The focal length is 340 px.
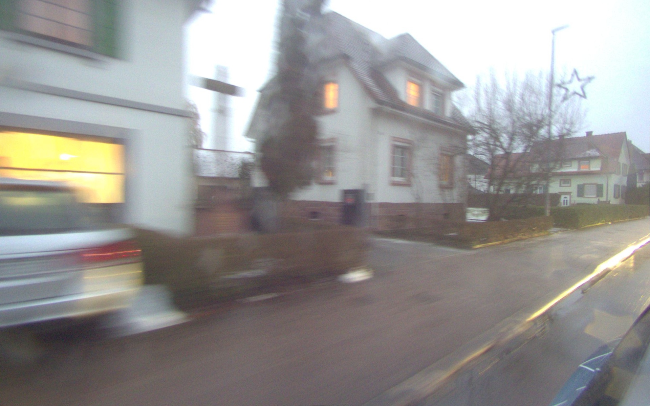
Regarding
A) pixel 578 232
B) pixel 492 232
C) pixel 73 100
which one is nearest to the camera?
pixel 73 100

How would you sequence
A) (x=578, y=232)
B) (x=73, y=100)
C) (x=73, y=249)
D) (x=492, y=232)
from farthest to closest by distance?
(x=578, y=232)
(x=492, y=232)
(x=73, y=100)
(x=73, y=249)

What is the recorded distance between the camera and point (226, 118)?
23.6ft

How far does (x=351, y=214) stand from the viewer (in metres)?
12.8

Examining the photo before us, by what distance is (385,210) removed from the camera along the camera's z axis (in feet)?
42.3

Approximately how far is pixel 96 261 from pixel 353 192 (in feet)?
29.3

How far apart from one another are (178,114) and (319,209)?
25.2ft

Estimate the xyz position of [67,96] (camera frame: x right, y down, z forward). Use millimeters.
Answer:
(-4959, -1926, 6580)

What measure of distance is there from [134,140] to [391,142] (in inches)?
354

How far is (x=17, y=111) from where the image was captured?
20.1 ft

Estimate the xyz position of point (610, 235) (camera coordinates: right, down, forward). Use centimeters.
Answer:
(1227, 147, 1420)

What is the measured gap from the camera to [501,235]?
35.1 ft

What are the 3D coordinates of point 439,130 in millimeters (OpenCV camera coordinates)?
(5406, -2996, 15322)

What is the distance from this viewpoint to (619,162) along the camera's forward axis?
40.8 metres

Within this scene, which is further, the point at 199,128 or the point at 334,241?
the point at 199,128

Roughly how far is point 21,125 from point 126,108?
5.88 ft

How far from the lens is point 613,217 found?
21.5 meters

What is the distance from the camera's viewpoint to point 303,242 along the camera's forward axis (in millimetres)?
5129

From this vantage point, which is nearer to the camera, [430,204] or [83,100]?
[83,100]

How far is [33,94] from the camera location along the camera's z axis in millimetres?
6239

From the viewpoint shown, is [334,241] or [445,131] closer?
[334,241]

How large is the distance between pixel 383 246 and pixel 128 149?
6.55 meters

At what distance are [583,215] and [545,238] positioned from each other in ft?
23.9
